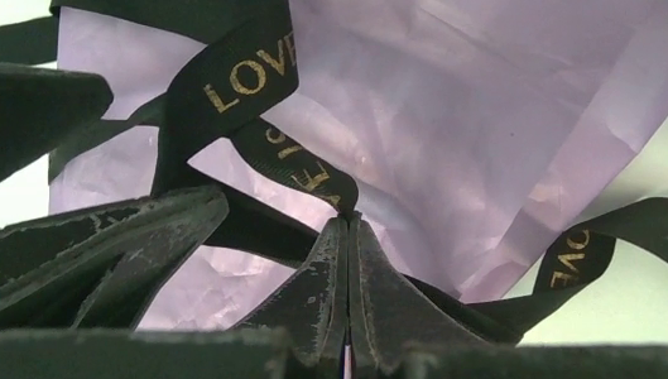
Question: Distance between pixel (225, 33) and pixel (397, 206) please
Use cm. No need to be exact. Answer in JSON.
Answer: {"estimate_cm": 9}

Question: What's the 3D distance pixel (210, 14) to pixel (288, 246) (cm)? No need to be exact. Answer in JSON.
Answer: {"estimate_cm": 9}

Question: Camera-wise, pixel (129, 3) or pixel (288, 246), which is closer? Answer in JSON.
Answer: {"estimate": "pixel (288, 246)"}

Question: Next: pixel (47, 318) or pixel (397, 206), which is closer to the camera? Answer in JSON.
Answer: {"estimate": "pixel (47, 318)"}

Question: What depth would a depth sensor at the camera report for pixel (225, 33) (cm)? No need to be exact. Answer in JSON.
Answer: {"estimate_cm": 19}

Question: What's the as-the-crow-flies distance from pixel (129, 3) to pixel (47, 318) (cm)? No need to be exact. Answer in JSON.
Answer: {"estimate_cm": 14}

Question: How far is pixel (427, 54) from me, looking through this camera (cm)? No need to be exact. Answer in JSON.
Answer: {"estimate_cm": 19}

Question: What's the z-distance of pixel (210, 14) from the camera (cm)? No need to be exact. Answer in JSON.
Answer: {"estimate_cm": 20}

